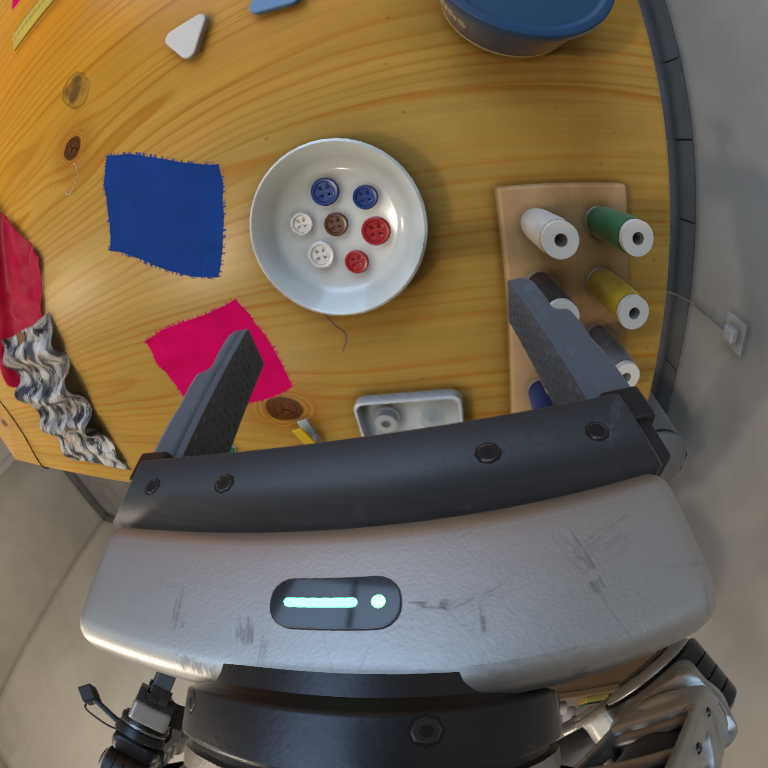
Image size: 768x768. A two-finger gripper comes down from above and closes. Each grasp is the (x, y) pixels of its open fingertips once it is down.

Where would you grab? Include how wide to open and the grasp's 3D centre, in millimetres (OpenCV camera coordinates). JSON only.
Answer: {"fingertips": [[162, 34], [215, 41]], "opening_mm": 59, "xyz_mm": [-147, -260, 155]}

